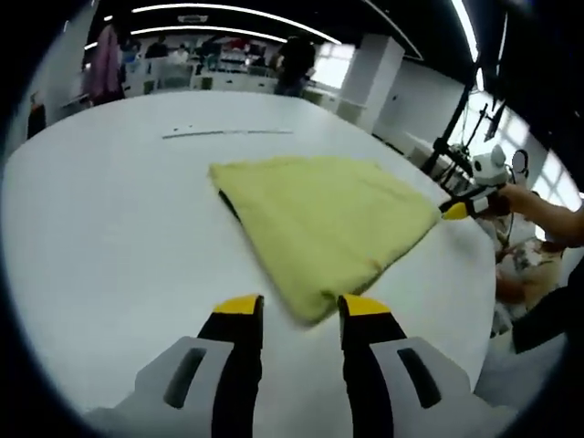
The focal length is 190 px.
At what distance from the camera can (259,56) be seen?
3844 millimetres

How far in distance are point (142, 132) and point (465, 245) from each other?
71.2 cm

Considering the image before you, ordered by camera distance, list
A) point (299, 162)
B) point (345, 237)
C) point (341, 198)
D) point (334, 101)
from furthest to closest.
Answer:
1. point (334, 101)
2. point (299, 162)
3. point (341, 198)
4. point (345, 237)

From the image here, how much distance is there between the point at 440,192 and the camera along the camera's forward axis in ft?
1.62

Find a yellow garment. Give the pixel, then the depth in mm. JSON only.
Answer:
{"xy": [324, 224], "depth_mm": 208}

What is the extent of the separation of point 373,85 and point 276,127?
422.8cm

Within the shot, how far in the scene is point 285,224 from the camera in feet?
0.63

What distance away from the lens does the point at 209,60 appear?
11.956 ft

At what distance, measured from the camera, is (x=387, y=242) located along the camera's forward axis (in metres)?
0.22

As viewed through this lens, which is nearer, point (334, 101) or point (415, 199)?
point (415, 199)

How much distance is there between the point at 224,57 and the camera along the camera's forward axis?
3.75 m

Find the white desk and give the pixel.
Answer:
(109,237)

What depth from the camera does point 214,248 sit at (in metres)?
0.15

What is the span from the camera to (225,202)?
0.656 ft

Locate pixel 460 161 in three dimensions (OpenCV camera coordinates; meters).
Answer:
(0.624, -0.204, 0.543)

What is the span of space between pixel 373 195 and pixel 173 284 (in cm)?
28.9

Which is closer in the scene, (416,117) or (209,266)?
(209,266)

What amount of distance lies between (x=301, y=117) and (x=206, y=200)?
521 mm

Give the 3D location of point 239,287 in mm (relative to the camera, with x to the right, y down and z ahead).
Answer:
(-46, 56, 135)
